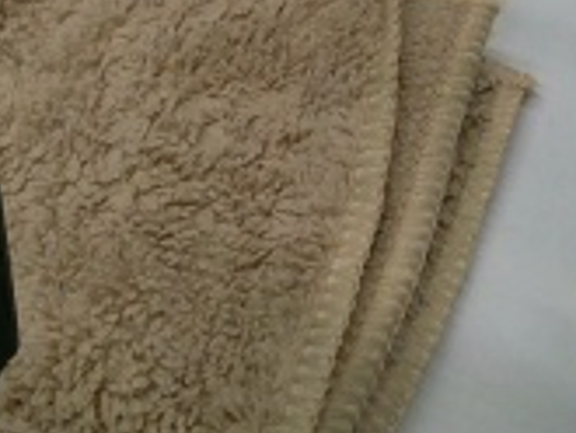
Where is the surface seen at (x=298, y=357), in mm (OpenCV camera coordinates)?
(2, 22, 119)

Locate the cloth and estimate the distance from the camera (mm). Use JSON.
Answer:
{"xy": [162, 211], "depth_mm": 137}

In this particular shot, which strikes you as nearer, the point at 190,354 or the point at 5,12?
the point at 190,354

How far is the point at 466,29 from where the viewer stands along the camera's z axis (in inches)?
5.64

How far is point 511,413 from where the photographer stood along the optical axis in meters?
0.12

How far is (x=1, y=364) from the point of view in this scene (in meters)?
0.09

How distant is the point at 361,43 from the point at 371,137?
22 millimetres

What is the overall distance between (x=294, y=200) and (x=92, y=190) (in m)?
0.04

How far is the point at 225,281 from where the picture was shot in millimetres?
129

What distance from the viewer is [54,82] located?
0.517ft

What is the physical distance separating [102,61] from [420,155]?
70mm

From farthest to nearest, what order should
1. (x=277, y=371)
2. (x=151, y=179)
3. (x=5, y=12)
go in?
1. (x=5, y=12)
2. (x=151, y=179)
3. (x=277, y=371)

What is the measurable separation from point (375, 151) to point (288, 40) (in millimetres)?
33

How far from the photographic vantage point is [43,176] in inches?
5.74

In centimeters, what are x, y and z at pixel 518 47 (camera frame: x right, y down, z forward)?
(5.0, -3.7, 16.1)

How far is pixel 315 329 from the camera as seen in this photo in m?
0.12

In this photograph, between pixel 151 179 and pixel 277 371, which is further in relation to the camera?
pixel 151 179

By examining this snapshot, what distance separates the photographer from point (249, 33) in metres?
0.15
